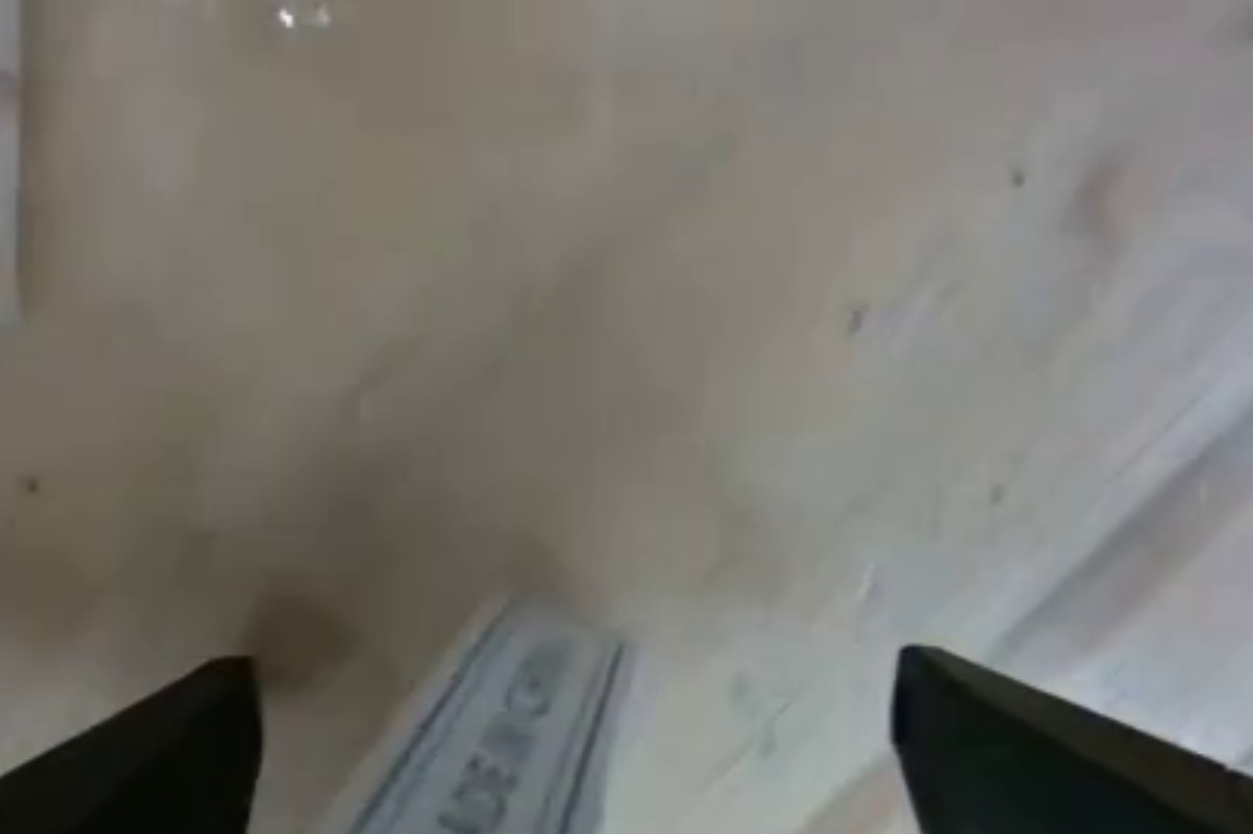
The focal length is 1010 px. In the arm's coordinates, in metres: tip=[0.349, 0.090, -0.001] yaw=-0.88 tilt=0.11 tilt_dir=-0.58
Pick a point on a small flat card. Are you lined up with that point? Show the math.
Small flat card: pixel (463, 823)
Going straight down, the gripper lands at: (597, 711)
Gap right in the picture ≈ -0.017 m
Gap up in the picture ≈ 0.005 m (measured in the arm's xy plane; from this camera angle, the point appears below the landing spot)
Picture right, in the arm's axes = (cos(yaw), sin(yaw)) = (cos(-0.88), sin(-0.88)) = (0.637, -0.771)
Picture up, in the arm's axes = (-sin(yaw), cos(yaw)) = (0.771, 0.637)
Move = gap right · picture right + gap up · picture up = -0.017 · (0.637, -0.771) + 0.005 · (0.771, 0.637) = (-0.007, 0.016) m
New position = tip + move = (0.349, 0.090) + (-0.007, 0.016) = (0.342, 0.106) m
Distance to move = √((-0.007)² + 0.016²) = 0.017 m
Lined up (within 0.02 m)? 0.017 < 0.02, so yes
